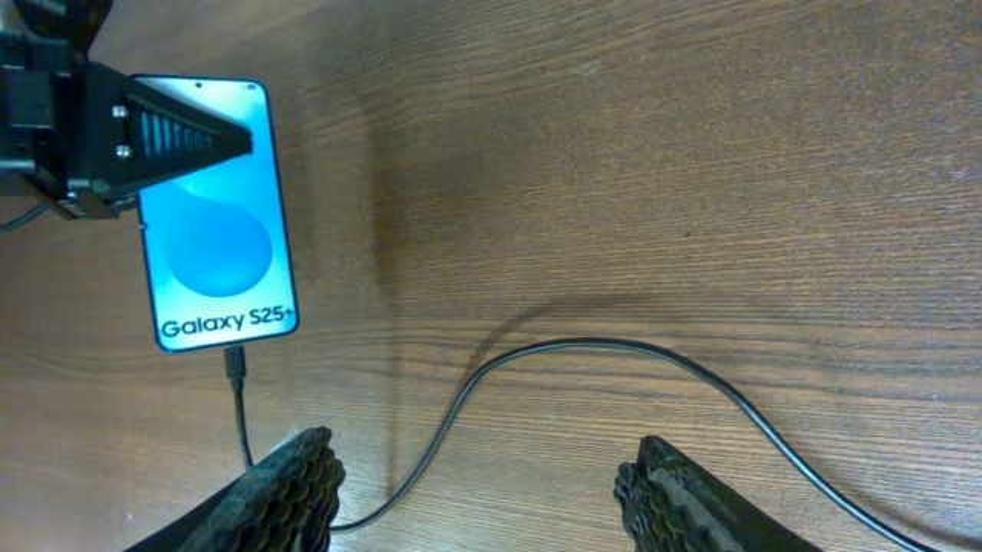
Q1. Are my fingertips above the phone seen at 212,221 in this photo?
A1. No.

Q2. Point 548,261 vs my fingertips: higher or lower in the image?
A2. Point 548,261 is higher in the image.

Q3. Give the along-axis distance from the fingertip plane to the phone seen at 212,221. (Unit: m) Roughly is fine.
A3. About 0.20 metres, forward only.

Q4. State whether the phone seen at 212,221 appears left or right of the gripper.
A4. I'd say left.

